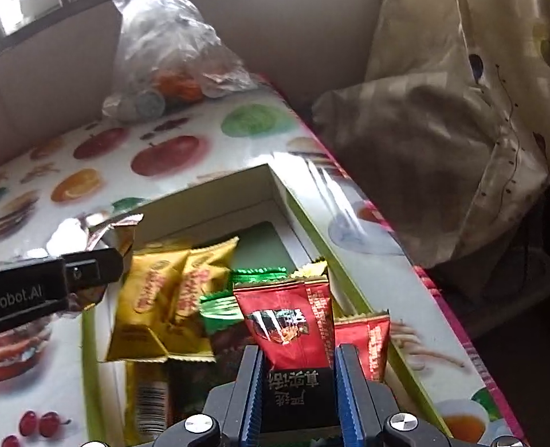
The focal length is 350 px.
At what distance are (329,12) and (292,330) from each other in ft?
2.051

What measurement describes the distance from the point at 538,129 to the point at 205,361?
0.520 m

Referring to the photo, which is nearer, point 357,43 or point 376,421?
point 376,421

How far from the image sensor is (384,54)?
575mm

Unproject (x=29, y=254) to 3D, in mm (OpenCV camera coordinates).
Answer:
(-248, 23, 293)

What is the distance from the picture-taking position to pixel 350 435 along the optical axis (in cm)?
7.4

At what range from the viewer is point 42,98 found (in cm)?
51.1

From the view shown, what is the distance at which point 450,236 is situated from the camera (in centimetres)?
48.2

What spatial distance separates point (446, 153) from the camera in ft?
1.590

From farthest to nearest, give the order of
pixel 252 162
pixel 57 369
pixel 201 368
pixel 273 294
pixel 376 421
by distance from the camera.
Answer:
1. pixel 252 162
2. pixel 57 369
3. pixel 201 368
4. pixel 273 294
5. pixel 376 421

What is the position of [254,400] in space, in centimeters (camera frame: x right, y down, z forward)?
(-0.6, 4.7, 8.6)

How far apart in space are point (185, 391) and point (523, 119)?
1.708 feet

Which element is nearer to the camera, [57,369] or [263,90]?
[57,369]

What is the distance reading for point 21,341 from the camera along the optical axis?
8.41 inches

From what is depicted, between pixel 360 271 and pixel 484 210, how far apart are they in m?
0.340

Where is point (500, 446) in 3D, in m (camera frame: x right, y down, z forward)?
(0.051, 0.049, 0.055)

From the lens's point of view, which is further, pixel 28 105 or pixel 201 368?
pixel 28 105

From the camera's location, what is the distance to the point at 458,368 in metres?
0.159

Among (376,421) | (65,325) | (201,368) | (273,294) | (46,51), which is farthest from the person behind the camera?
(46,51)

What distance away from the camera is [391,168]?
53.8cm

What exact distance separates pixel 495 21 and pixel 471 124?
0.562ft

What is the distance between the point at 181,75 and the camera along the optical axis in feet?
1.493

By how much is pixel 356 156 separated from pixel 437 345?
44.1cm
